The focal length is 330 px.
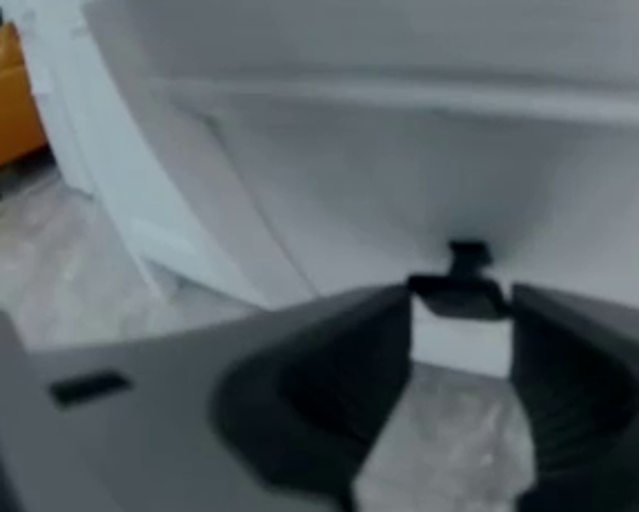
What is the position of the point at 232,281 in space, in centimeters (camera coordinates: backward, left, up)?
(-61.1, 14.2, -4.4)

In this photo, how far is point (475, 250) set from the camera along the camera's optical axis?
0.107 meters

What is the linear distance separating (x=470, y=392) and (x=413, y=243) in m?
0.558

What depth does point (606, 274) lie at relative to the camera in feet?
0.289

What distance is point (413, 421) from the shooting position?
23.80 inches

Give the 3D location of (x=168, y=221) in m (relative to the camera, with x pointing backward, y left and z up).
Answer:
(-0.597, 0.253, 0.045)

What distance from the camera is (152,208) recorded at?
1.981ft

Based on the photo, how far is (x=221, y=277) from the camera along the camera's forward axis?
624 millimetres

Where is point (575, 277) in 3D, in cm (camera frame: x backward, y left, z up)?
(-9.5, -8.2, -1.4)

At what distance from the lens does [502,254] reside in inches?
4.04

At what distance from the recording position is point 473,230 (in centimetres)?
10.2

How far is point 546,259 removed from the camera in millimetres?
95

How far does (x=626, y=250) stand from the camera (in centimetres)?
7.9
